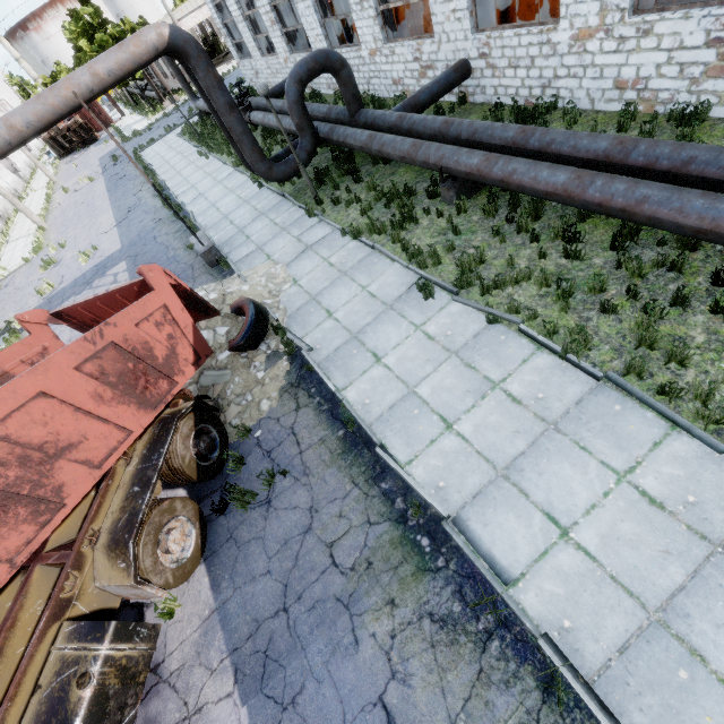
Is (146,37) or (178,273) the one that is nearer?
(146,37)

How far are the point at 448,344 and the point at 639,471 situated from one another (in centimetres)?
330

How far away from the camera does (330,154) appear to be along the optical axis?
1407 centimetres

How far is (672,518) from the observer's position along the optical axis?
13.4 feet

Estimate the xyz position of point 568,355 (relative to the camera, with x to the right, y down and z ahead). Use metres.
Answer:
(3.14, -0.09, 5.51)

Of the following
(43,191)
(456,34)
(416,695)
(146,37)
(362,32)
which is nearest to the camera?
(416,695)

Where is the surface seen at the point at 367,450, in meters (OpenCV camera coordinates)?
(0.08, 1.45, 5.91)

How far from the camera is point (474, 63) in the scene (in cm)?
1115

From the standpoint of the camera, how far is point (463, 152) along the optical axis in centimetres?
791

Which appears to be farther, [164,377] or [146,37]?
[146,37]

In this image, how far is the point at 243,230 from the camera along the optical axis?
1293 centimetres

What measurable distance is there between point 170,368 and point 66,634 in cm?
352

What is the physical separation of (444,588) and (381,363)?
12.4ft

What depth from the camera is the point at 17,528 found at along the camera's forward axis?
11.9ft

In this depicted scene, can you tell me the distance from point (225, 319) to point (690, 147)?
29.8 feet

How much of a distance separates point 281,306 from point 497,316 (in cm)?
532

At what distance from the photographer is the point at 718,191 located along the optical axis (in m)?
5.42

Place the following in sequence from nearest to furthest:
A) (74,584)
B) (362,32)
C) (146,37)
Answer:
(74,584), (146,37), (362,32)

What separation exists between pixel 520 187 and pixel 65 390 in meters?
7.98

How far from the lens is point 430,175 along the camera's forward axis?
34.0ft

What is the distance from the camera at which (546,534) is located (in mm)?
4402

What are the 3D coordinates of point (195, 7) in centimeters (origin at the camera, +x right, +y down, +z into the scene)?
(-1691, -3594, 3669)

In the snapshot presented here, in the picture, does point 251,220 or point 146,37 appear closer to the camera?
point 146,37
